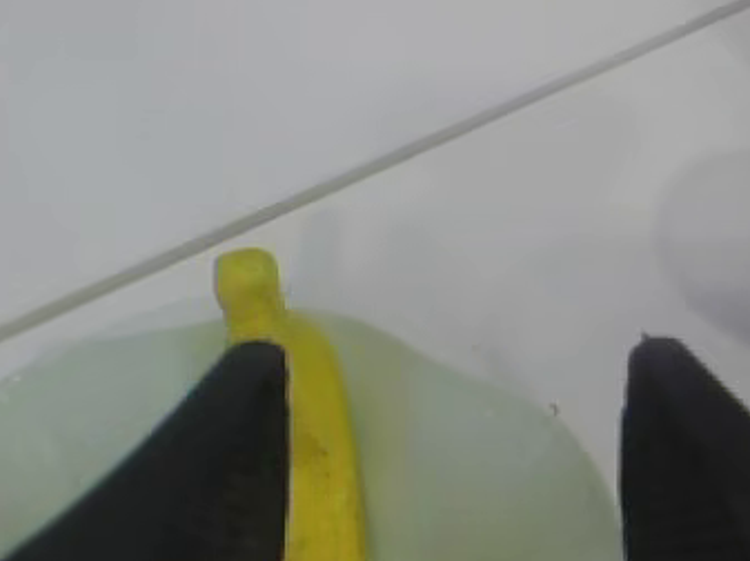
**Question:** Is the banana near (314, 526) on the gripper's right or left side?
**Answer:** Left.

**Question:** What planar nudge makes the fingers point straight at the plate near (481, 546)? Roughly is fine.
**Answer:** Right 0 inches, then down 5 inches.

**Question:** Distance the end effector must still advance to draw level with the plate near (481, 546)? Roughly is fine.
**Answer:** 5 inches.

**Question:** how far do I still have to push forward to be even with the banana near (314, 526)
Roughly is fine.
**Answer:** 5 inches.

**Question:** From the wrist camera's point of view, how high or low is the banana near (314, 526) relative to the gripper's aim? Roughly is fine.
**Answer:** Down 5 inches.

